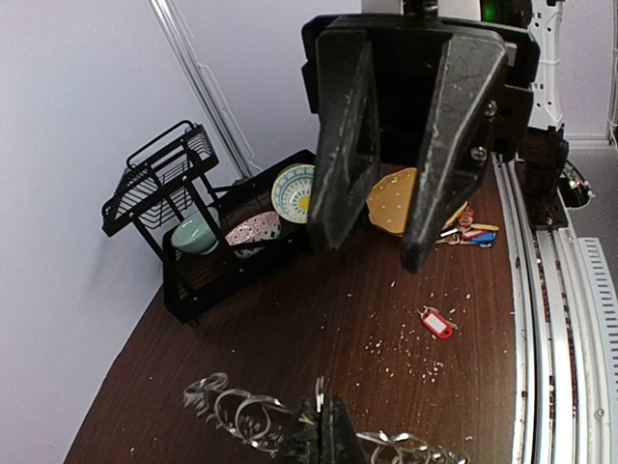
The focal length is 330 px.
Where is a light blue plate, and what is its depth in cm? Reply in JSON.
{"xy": [291, 193], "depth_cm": 63.5}
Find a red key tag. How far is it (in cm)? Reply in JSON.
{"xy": [440, 328], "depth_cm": 39.9}
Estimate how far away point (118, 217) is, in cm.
40.3
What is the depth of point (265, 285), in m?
0.57
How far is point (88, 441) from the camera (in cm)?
42.2
